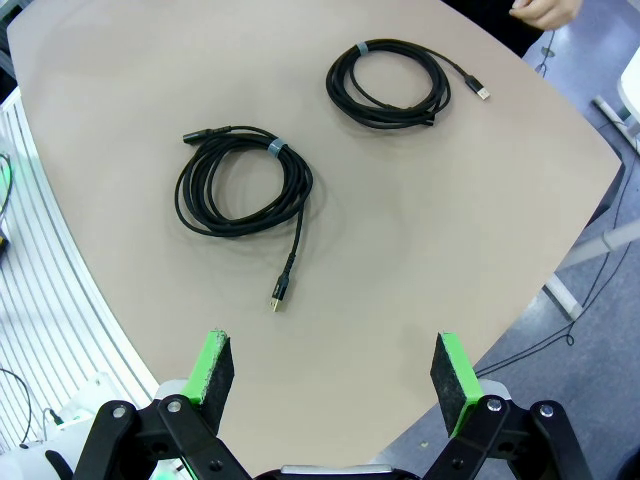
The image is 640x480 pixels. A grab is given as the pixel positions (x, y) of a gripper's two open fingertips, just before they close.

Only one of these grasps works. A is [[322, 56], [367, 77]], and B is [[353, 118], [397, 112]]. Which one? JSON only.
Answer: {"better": "A", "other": "too_narrow"}

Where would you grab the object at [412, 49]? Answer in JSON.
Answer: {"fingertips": [[384, 86], [386, 147]]}

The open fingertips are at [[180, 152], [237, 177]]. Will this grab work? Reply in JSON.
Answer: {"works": true}

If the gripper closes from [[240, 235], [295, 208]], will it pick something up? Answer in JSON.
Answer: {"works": false, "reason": "too_narrow"}

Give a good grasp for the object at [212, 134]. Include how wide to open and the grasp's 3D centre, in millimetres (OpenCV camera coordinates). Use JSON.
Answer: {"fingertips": [[196, 246], [230, 208]], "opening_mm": 53, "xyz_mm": [-111, -20, 365]}

